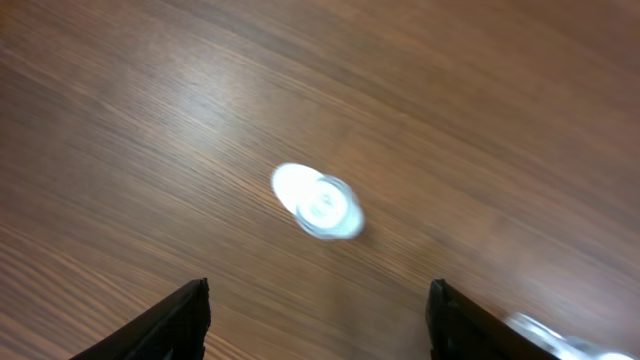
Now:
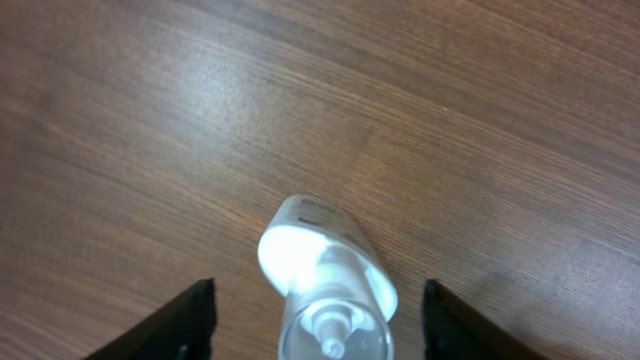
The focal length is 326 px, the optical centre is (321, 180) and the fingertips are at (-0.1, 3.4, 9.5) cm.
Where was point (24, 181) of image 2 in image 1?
[79, 145]
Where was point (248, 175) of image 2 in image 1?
[257, 153]
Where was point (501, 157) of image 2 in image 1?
[442, 152]
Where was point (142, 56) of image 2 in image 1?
[184, 60]
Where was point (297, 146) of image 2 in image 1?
[295, 134]
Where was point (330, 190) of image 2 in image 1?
[317, 168]
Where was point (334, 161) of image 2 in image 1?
[322, 146]
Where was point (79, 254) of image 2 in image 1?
[117, 207]
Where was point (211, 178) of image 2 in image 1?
[229, 153]
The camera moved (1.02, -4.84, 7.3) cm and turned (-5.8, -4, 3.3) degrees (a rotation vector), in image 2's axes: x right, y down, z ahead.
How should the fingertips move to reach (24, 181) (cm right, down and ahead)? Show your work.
Same point in image 1: (79, 145)
Lens distortion: small
Without the rotation = (79, 145) rotated by (5.8, 4, -3.3) degrees = (107, 127)
Parallax in x = 107 - 24 = 83 px
Pixels from centre = 107 - 321 = -214 px
Depth = (focal length * move right - pixels from centre * move ahead) / parallax = (326 * 1.02 - (-214) * 7.3) / 83 = (332.52 - (-1562.2)) / 83 = 1894.72 / 83 = 22.8 cm
Right of the camera ≈ -21.1 cm
Down from the camera ≈ 0.1 cm
Offset = (right, down, depth) - fingertips = (-21.1, 0.1, 22.8) - (-0.1, 3.4, 9.5) = (-21.0, -3.3, 13.3) cm
Between the fingers? no
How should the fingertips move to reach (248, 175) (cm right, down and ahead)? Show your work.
Same point in image 1: (257, 153)
Lens distortion: small
Without the rotation = (257, 153) rotated by (5.8, 4, -3.3) degrees = (277, 123)
Parallax in y = 123 - 175 = -52 px
Pixels from centre = 123 - 180 = -57 px
Depth = (focal length * move down - pixels from centre * move ahead) / parallax = (326 * (-4.84) - (-57) * 7.3) / (-52) = (-1577.84 - (-416.1)) / (-52) = -1161.74 / (-52) = 22.3 cm
Right of the camera = (x - centre x) * depth / focal length = (248 - 321) * 22.3 / 326 = -5.0 cm
Down from the camera = (y - centre y) * depth / focal length = (175 - 180) * 22.3 / 326 = -0.3 cm
Offset = (right, down, depth) - fingertips = (-5.0, -0.3, 22.3) - (-0.1, 3.4, 9.5) = (-4.9, -3.7, 12.8) cm
Between the fingers? no
